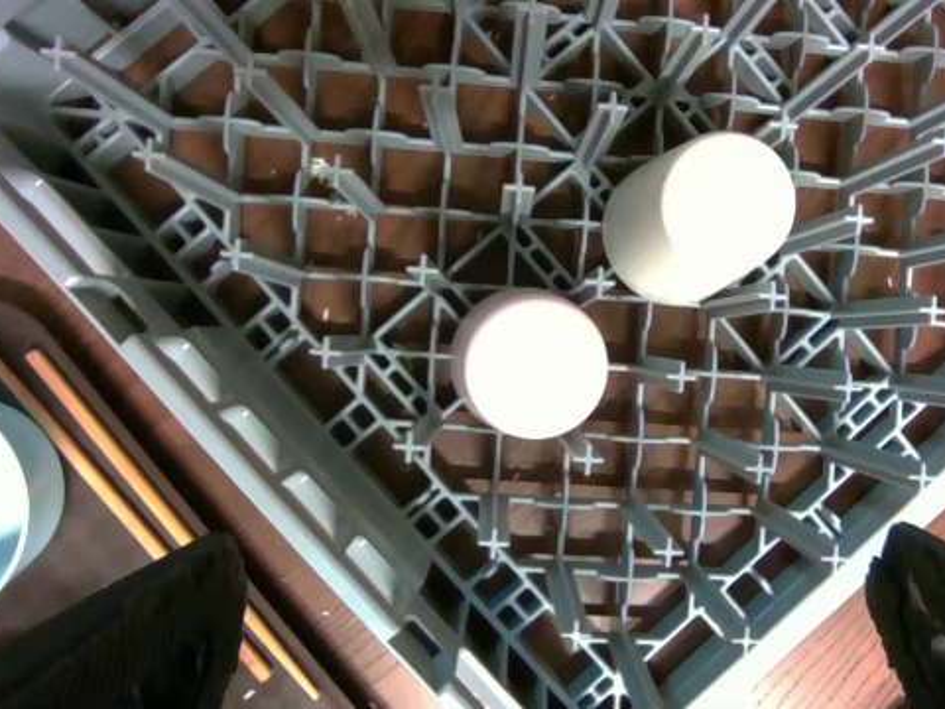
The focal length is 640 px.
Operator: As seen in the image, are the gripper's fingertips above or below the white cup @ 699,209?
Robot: below
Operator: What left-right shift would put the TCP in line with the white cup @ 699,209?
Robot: right 0.060 m
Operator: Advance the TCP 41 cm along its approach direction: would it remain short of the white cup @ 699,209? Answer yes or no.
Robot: no
